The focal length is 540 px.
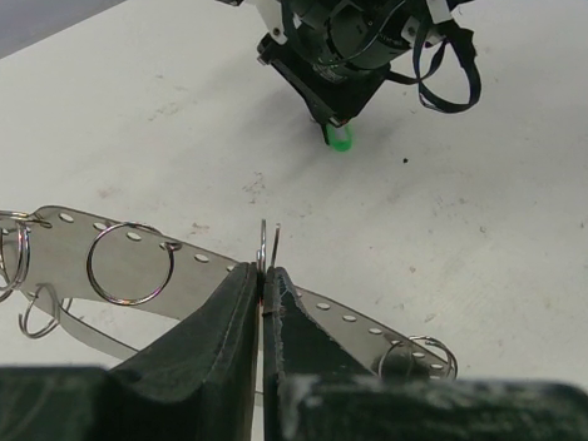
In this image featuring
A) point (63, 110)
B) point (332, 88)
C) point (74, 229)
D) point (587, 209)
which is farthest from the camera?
point (63, 110)

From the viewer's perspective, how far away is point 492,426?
0.032 metres

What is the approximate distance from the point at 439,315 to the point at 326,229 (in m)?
0.119

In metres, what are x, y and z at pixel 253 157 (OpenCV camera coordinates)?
(-0.039, -0.062, 0.530)

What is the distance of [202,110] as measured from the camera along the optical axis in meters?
0.569

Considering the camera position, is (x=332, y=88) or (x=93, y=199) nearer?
(x=332, y=88)

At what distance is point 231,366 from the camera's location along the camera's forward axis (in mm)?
84

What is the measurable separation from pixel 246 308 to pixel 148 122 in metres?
0.486

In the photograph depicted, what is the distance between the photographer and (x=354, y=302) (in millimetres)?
436

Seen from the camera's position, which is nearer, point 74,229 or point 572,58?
point 74,229

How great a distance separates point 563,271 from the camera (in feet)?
1.498

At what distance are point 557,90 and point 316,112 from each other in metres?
0.278

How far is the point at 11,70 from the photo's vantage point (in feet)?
1.996

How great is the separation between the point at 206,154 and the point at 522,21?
1.426 ft

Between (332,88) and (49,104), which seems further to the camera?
(49,104)

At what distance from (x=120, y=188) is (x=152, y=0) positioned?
12.59 inches

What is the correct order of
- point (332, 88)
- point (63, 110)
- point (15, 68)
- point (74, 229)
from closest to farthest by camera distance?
1. point (74, 229)
2. point (332, 88)
3. point (63, 110)
4. point (15, 68)

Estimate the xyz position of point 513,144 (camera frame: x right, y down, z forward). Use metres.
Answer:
(0.219, -0.076, 0.544)

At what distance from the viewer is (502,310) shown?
0.434 metres

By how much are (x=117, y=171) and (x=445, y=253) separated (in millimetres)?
313

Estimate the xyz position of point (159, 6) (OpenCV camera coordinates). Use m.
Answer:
(-0.172, -0.274, 0.686)

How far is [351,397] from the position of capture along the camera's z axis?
0.033m

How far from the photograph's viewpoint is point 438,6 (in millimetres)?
312
